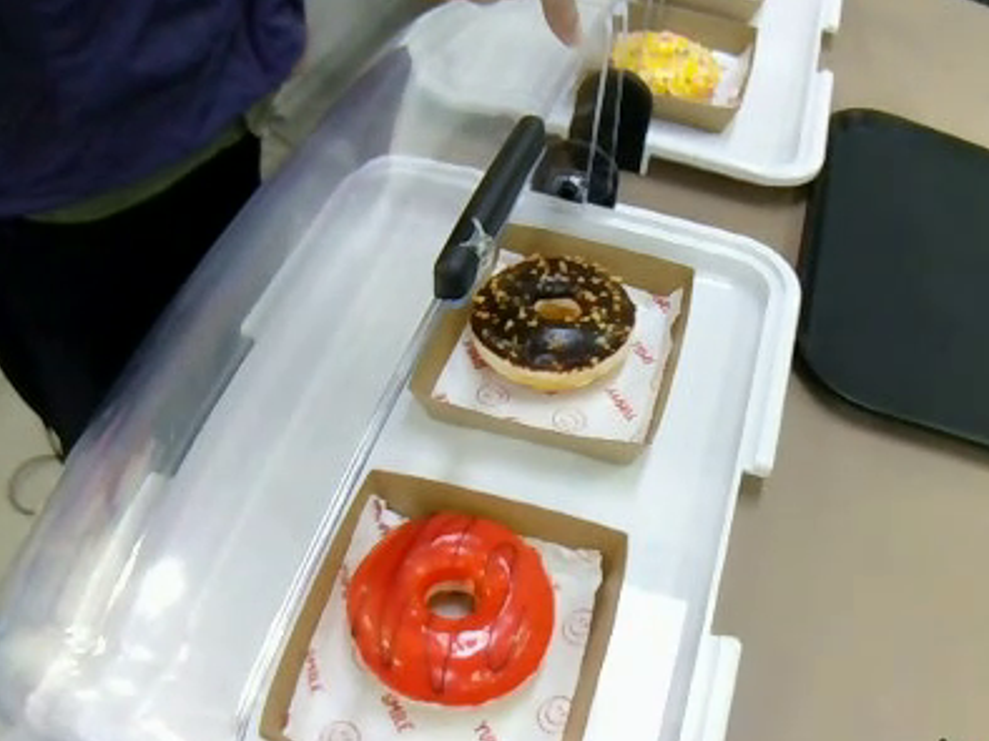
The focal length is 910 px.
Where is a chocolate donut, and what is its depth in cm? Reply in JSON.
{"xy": [553, 317], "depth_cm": 50.2}
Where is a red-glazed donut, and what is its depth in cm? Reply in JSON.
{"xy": [470, 659], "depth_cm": 37.8}
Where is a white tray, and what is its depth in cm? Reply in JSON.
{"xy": [781, 144], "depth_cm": 66.2}
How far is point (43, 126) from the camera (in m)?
0.50
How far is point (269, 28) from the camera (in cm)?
60.4
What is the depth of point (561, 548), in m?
0.43
